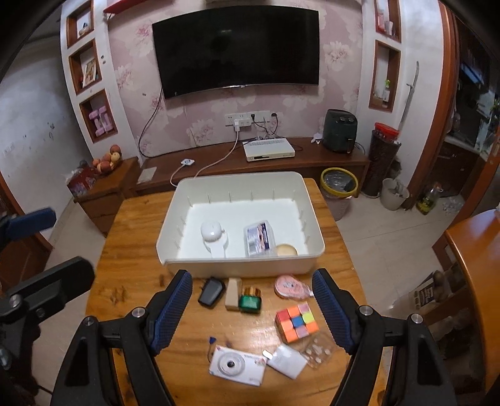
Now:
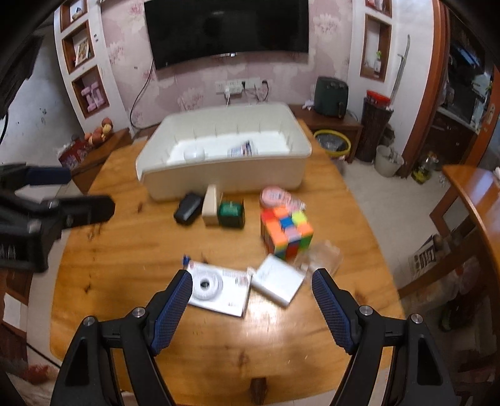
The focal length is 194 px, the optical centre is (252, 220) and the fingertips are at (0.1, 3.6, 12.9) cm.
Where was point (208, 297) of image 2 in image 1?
[234, 374]
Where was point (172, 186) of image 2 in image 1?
[194, 271]
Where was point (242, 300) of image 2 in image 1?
[260, 376]
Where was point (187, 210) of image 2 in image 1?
[211, 296]
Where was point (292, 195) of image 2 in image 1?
[303, 283]
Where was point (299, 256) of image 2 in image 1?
[304, 341]
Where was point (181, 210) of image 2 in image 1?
[204, 296]
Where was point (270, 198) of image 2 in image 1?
[284, 288]
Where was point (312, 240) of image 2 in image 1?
[317, 332]
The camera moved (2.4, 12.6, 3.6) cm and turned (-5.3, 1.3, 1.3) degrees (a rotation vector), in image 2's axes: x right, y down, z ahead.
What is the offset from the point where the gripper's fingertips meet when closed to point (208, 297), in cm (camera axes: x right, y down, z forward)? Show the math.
Same point in image 1: (234, 374)
Lens distortion: too large to triangulate
Estimated depth: about 21.5 cm
Right of the camera: about -5.3 cm
Down from the camera: about 9.3 cm
Offset = (right, down, depth) - fingertips = (-5.3, 9.3, 21.5) - (0.1, 3.6, 12.9) = (-5.4, 5.7, 8.6) cm
Between the fingers? no
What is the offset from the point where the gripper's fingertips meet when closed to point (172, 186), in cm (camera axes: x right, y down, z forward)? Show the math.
Same point in image 1: (194, 271)
Lens distortion: too large to triangulate
Estimated depth: about 31.2 cm
Right of the camera: about -14.0 cm
Down from the camera: about -6.0 cm
Offset = (right, down, depth) - fingertips = (-14.0, -6.0, 31.2) - (0.1, 3.6, 12.9) = (-14.1, -9.6, 18.3) cm
Between the fingers? no
